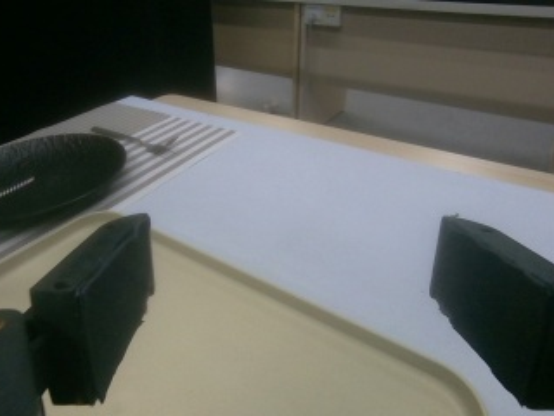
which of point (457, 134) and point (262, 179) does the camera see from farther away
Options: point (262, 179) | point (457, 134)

point (457, 134)

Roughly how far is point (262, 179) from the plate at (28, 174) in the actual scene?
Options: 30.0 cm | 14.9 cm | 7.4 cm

30.0 cm

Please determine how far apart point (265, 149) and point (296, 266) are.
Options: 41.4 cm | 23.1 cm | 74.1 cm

23.1 cm

